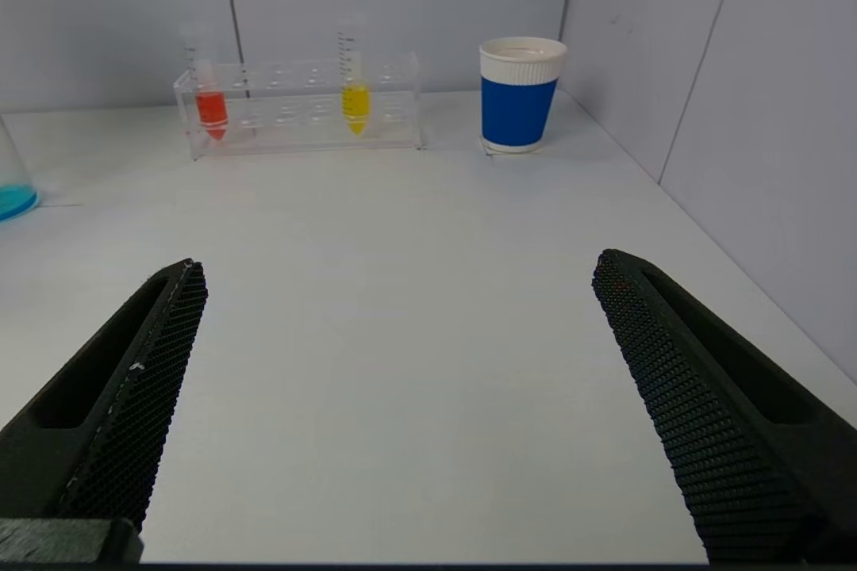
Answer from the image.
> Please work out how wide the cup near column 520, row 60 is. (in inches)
2.5
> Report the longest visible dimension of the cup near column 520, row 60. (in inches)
4.3
